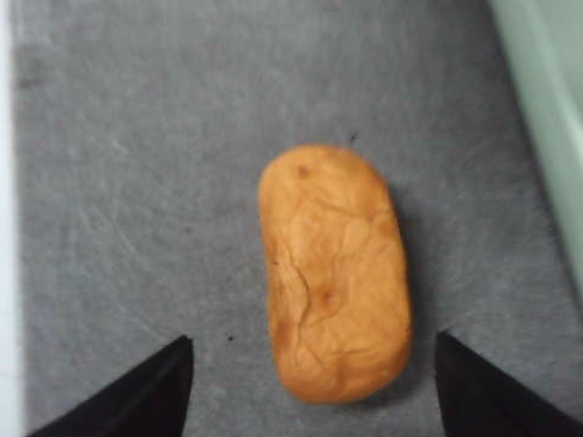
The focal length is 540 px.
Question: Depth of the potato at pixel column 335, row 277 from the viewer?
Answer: around 17.4 centimeters

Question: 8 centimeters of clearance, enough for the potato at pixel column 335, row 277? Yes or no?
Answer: yes

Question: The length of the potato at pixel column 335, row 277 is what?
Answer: around 8.9 centimeters

